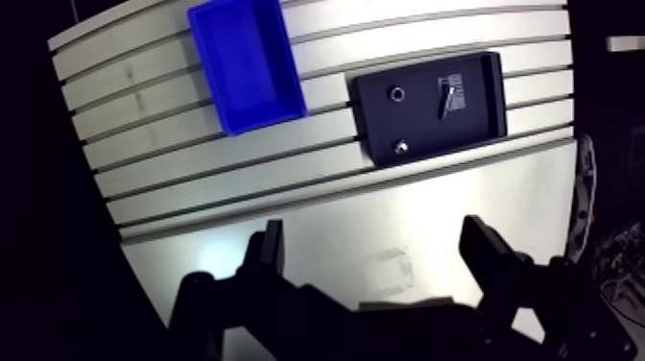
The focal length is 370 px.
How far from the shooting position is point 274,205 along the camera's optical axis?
1.792ft

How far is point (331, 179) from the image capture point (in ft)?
1.761

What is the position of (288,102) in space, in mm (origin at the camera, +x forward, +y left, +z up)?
(467, 26, 106)

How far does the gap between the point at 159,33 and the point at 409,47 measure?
0.337 meters

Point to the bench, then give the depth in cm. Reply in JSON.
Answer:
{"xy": [336, 222], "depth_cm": 55.0}

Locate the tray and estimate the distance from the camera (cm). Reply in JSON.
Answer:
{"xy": [481, 120], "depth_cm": 49.7}

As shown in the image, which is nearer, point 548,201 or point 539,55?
point 539,55

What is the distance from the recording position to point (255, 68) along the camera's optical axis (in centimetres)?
46.3

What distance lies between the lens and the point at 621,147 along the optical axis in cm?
156.4

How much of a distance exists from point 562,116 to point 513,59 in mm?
145

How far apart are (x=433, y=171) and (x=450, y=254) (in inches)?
6.28

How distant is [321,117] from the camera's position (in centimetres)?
49.7

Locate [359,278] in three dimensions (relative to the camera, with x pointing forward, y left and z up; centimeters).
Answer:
(59.3, -8.4, -15.6)

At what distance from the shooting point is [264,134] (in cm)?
50.2

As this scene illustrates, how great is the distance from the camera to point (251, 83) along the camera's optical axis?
47.1 centimetres

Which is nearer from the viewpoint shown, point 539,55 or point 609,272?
point 539,55

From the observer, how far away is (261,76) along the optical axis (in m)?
0.467

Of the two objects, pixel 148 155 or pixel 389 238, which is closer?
pixel 148 155

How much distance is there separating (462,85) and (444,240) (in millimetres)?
250

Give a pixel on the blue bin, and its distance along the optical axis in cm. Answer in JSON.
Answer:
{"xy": [248, 61], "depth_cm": 45.9}
